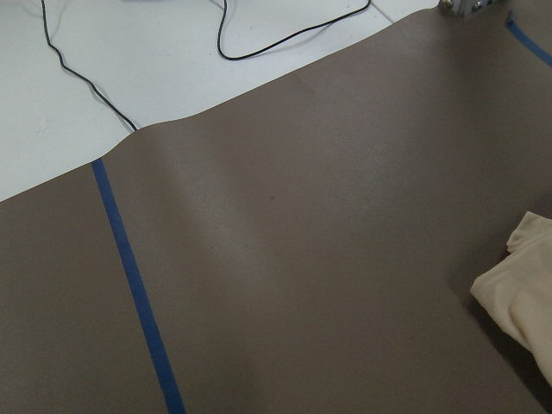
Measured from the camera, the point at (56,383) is 27 centimeters away.
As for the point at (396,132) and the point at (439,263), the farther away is the point at (396,132).
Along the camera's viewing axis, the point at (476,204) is 30 centimeters out.
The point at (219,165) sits 34 centimeters from the camera.
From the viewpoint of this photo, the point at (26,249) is 32 centimeters away.
